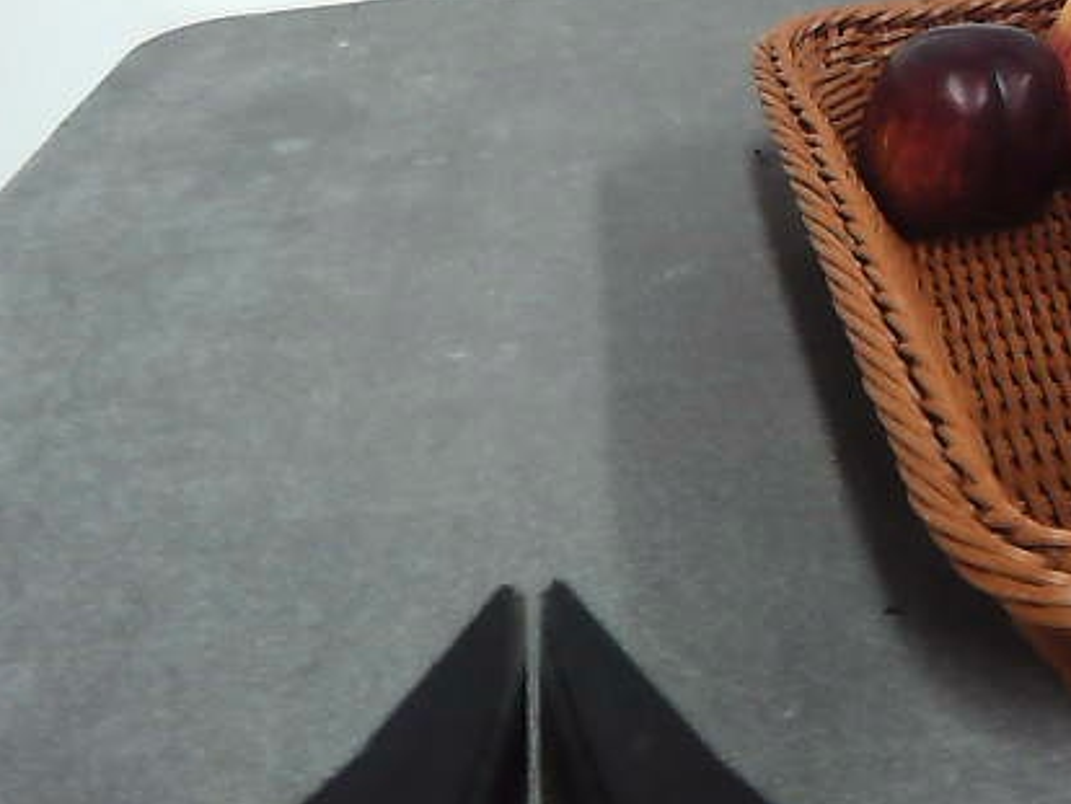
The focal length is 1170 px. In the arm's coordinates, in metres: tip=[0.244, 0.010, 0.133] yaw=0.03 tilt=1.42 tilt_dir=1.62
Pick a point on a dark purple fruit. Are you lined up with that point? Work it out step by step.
Dark purple fruit: pixel (966, 125)
Spot straight below the gripper: below the image
Error right in the image ≈ 0.121 m
Error up in the image ≈ 0.239 m
Image right, in the arm's axes = (cos(yaw), sin(yaw)) = (cos(0.03), sin(0.03)) = (1.000, 0.030)
Image up, in the arm's axes = (-sin(yaw), cos(yaw)) = (-0.030, 1.000)
Move = error right × image right + error up × image up = 0.121 × (1.000, 0.030) + 0.239 × (-0.030, 1.000) = (0.114, 0.243) m
Goal = tip + move = (0.244, 0.010) + (0.114, 0.243) = (0.358, 0.253) m
Distance to move = √(0.114² + 0.243²) = 0.268 m
Lined up (within 0.02 m)? 0.268 ≥ 0.02, so no
